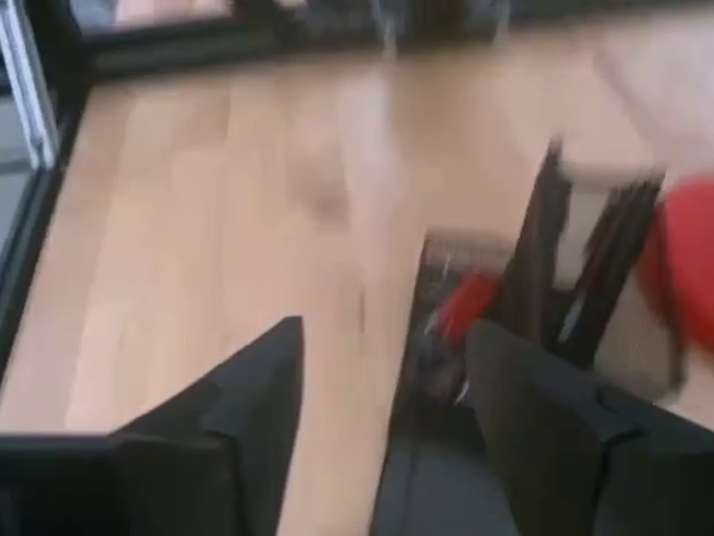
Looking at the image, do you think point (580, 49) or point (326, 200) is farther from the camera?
point (580, 49)

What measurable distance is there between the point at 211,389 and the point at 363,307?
241 millimetres

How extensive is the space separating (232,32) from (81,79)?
152 mm

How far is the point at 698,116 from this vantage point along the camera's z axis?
0.392m

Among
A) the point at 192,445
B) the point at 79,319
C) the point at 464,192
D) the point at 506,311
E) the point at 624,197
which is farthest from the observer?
the point at 464,192

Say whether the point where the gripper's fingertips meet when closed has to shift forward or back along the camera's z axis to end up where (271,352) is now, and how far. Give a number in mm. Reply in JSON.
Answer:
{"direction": "back", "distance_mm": 26}

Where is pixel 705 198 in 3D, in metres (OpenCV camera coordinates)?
(0.222, -0.044, 0.312)

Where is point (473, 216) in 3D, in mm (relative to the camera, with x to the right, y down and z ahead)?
(83, -36, 346)

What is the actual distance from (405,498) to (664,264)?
0.201 m

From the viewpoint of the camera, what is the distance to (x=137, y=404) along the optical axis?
0.281 metres

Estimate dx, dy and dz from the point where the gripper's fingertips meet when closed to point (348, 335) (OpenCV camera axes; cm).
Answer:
(-1.3, 2.3, 19.0)

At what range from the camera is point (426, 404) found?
26.8cm

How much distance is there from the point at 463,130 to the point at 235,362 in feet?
1.178

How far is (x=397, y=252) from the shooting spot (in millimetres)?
333

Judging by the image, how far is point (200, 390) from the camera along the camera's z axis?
0.069m

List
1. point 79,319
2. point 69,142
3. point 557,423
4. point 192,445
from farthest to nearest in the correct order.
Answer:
point 69,142 > point 79,319 > point 557,423 > point 192,445

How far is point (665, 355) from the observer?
283 millimetres

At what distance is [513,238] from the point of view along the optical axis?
334mm

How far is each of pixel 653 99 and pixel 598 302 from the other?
26.8 centimetres

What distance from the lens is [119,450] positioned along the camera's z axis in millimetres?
34

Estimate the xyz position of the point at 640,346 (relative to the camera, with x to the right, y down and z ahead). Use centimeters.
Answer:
(16.5, 4.6, 28.6)

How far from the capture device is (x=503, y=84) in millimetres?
427

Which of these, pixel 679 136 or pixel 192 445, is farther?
pixel 679 136

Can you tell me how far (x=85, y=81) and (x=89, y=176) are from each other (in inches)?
5.09

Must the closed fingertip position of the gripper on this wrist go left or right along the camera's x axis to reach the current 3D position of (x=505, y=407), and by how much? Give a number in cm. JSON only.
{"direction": "right", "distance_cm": 1.9}

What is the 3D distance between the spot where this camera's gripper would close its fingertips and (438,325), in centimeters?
17.6

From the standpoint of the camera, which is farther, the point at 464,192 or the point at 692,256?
the point at 464,192
